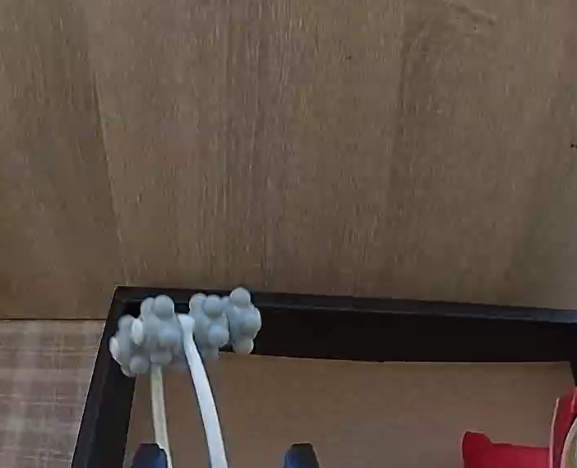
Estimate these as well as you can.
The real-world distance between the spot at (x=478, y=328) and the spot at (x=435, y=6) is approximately 0.21m.
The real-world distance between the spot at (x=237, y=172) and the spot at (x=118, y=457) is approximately 0.18m.
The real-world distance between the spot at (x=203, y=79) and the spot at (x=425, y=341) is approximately 0.22m.
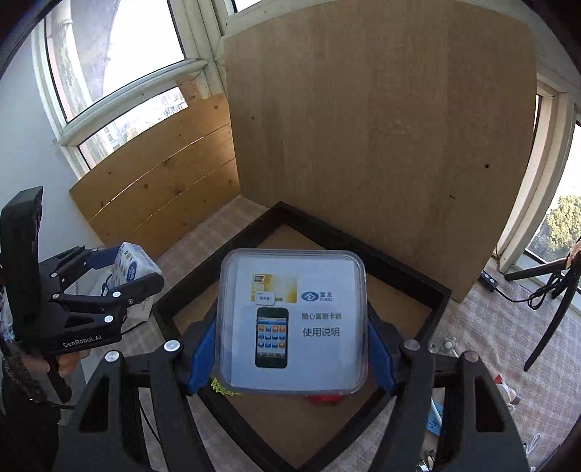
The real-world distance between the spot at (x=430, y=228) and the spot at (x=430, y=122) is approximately 0.14m.
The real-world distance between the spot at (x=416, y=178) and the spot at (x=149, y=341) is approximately 0.51m.
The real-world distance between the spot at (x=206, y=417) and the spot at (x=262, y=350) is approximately 0.27m.
